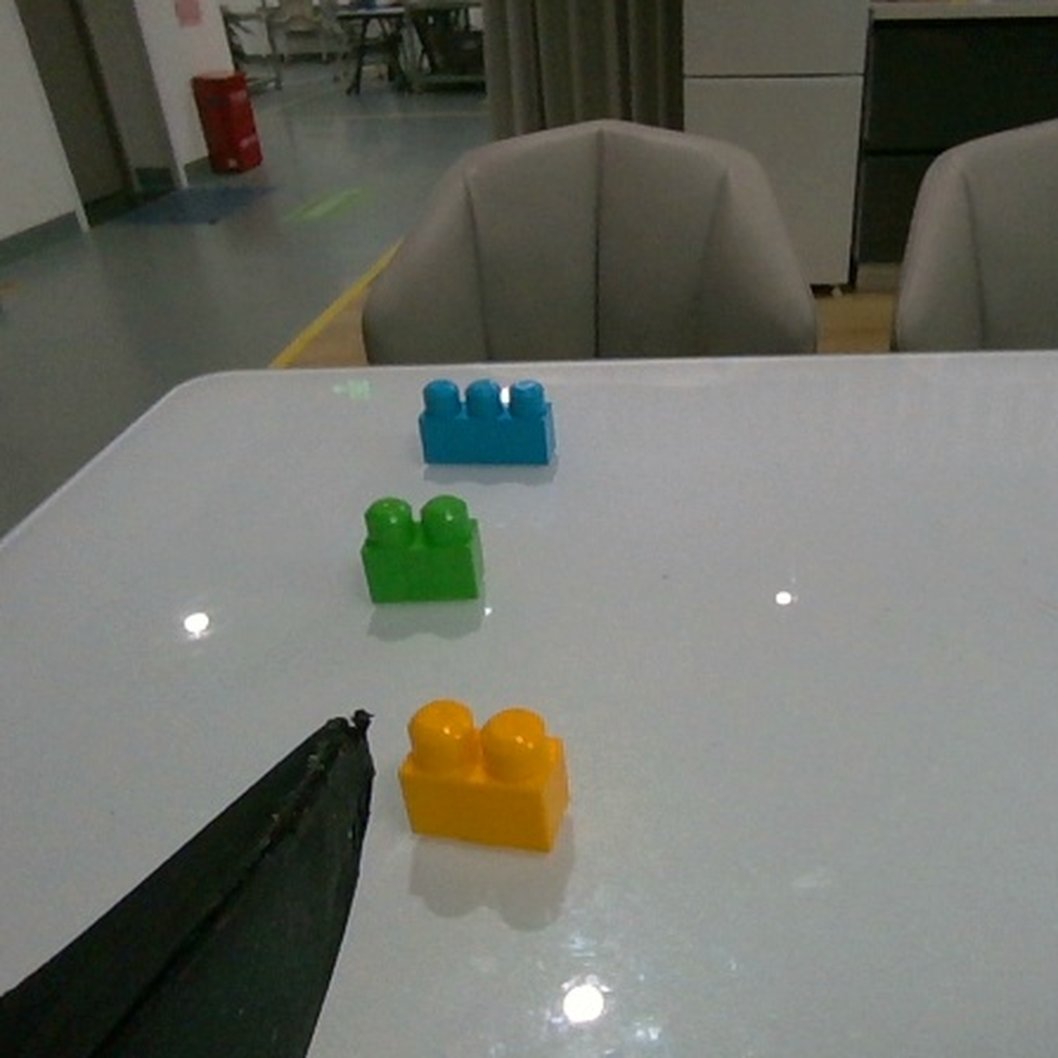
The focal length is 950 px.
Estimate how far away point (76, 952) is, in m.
0.068
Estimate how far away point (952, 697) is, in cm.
47.5
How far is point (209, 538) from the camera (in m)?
0.637
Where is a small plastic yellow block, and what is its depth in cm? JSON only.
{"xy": [493, 784], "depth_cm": 38.4}
